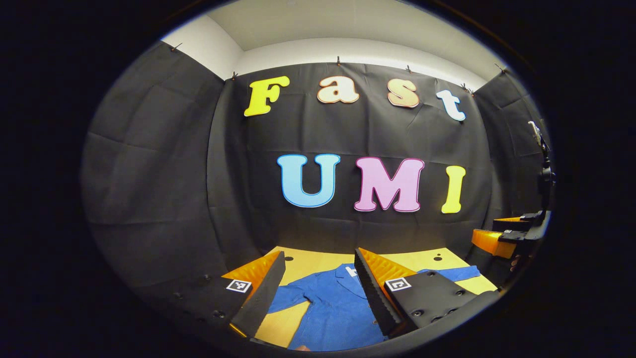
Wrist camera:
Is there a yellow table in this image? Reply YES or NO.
YES.
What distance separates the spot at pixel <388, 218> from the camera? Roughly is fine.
Approx. 77cm.
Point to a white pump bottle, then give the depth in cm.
Not in the image.
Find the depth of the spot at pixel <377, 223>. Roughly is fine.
Approx. 79cm.
